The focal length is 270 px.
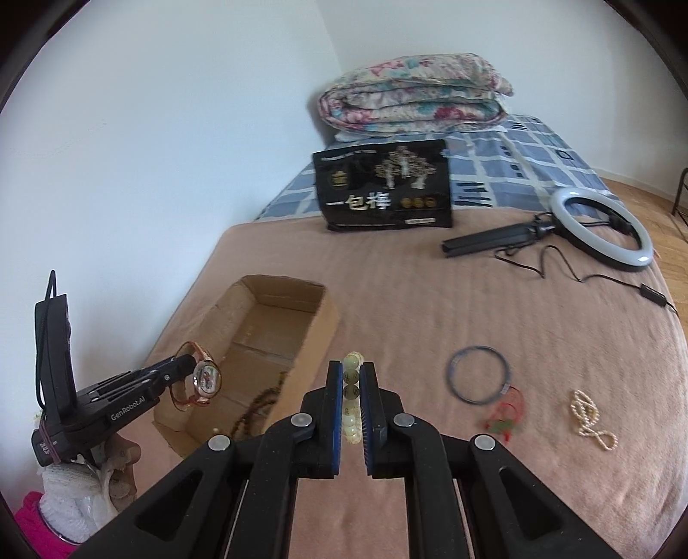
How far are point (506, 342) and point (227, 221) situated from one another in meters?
0.66

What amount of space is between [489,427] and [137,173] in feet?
2.29

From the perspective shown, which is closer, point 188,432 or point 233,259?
point 188,432

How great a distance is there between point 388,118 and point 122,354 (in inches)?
42.86

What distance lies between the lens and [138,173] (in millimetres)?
368

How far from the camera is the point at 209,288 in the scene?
500 mm

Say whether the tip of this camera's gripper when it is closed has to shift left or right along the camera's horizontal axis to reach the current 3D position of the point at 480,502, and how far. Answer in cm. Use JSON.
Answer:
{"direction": "right", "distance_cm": 3.1}

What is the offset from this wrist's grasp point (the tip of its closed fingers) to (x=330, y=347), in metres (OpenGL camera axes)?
(-0.021, -0.026, -0.206)

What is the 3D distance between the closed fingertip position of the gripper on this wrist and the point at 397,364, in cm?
17.9

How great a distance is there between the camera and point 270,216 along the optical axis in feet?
2.20

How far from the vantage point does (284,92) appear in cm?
71.2

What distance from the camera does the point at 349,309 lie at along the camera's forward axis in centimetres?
36.7

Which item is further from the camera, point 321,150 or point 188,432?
point 321,150

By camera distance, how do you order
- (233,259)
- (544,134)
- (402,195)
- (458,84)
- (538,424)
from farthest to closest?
(544,134) → (458,84) → (233,259) → (402,195) → (538,424)

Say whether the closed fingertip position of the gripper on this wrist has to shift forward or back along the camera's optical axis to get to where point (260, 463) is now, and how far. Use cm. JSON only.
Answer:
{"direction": "back", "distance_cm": 7.6}

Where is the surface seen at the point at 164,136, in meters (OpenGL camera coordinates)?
(-0.396, 0.354, -0.397)

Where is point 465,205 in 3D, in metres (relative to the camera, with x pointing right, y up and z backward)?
(0.244, 0.188, -0.474)

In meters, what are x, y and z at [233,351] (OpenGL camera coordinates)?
(-0.168, -0.079, -0.368)

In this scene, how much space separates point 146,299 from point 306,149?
0.78m

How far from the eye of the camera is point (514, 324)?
10.91 inches

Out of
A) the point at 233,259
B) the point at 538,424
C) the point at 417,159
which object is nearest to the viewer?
the point at 538,424

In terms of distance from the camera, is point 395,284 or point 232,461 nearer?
point 232,461

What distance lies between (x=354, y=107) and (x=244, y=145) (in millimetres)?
493

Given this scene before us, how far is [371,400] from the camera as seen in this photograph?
0.274 feet

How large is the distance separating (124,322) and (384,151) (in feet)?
1.89

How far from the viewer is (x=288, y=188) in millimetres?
788

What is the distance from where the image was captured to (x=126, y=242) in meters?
0.38
